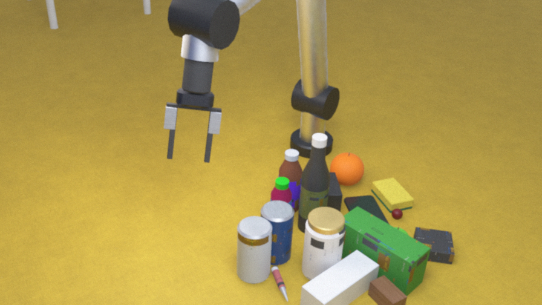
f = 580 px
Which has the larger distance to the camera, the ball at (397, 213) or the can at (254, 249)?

The ball.

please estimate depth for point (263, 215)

112.1 centimetres.

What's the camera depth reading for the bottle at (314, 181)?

118.6 centimetres.

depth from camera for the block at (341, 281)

107.2 centimetres.

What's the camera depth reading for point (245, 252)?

108.7 centimetres.

